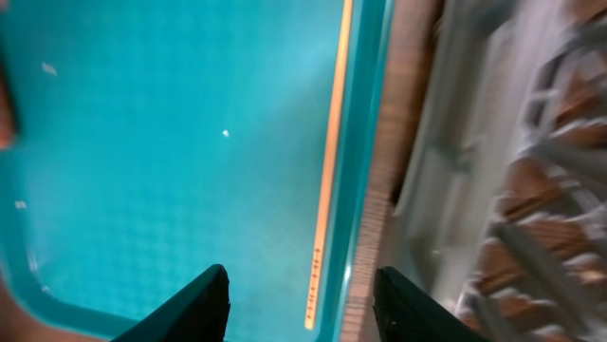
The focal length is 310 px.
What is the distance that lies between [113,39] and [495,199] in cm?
26.9

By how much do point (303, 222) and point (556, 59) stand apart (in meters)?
0.17

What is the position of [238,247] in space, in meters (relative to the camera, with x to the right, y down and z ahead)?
(-0.048, 0.060, 0.238)

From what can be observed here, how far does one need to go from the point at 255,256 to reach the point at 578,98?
0.728 feet

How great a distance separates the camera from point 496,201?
0.607 feet

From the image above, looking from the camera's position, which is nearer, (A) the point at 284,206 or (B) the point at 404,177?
(B) the point at 404,177

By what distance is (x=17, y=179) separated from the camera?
262 millimetres

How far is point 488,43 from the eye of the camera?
6.38 inches

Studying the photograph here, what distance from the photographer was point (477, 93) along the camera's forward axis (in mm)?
171

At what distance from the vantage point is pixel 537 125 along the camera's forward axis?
0.17 metres

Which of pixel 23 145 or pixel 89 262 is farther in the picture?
pixel 89 262

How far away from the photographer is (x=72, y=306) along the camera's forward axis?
0.968 feet

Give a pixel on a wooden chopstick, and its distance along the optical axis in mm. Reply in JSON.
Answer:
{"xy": [330, 151], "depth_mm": 201}

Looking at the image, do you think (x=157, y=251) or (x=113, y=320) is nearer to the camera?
(x=157, y=251)

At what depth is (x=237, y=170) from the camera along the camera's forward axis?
219mm

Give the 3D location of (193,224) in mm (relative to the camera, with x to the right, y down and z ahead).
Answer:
(-84, 43, 240)

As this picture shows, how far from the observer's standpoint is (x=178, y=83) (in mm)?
209

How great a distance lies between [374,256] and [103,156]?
0.717 ft
